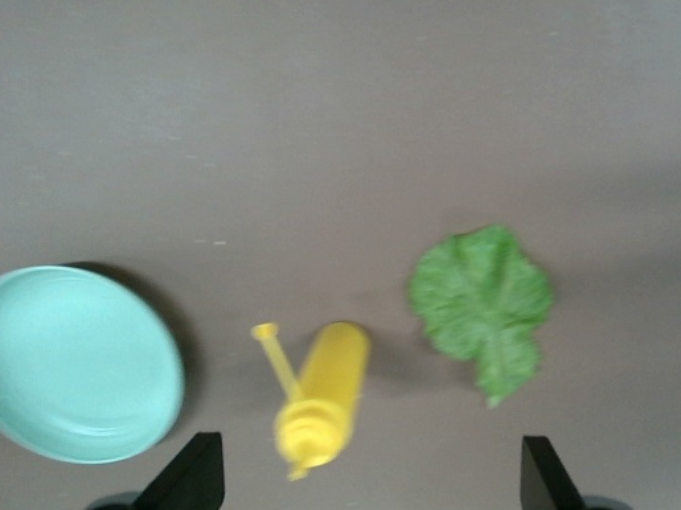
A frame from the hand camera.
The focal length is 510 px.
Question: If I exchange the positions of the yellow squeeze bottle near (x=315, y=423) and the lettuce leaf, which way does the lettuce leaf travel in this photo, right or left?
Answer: left

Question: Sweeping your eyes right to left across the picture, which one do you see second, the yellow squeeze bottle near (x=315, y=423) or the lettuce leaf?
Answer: the yellow squeeze bottle

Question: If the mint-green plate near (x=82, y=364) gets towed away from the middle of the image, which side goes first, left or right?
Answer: left

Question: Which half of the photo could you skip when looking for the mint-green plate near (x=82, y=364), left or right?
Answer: right

